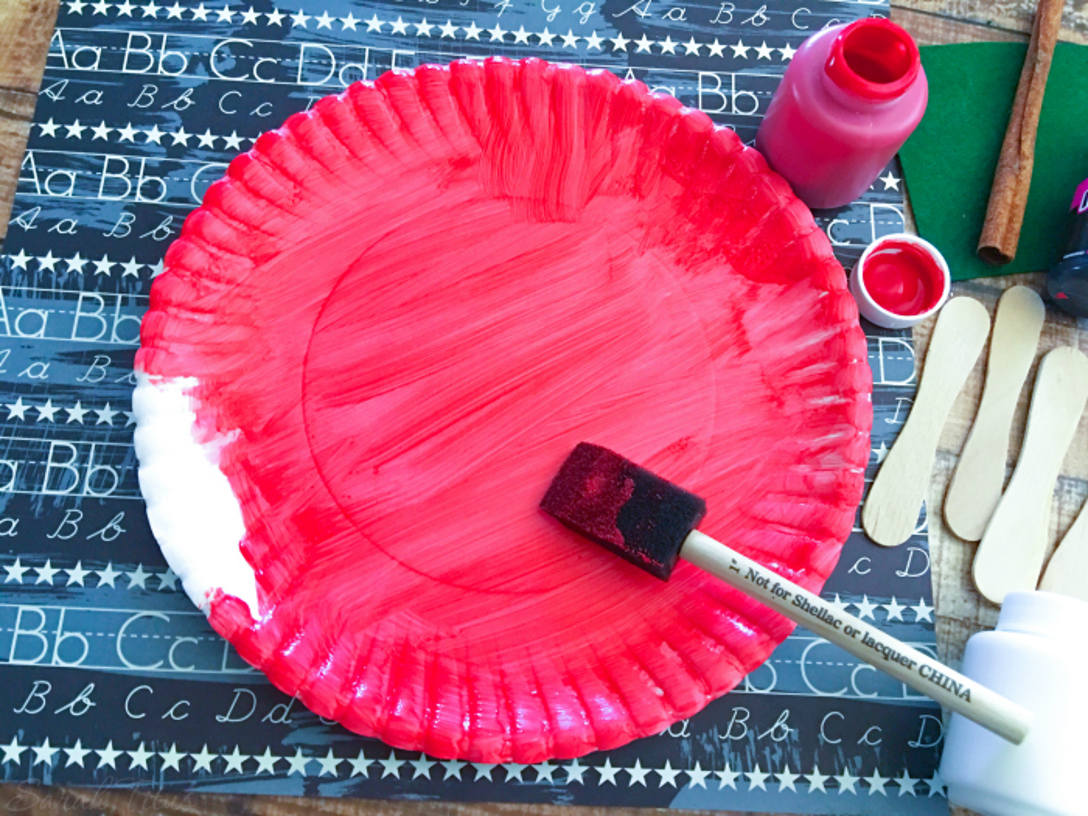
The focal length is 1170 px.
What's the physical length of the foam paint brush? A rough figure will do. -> 6 inches
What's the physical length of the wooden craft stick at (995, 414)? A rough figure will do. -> 3 inches
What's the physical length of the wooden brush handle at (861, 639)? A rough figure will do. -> 4 inches
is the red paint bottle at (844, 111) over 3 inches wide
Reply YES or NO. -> NO
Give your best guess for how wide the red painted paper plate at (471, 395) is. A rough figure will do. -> 9 inches
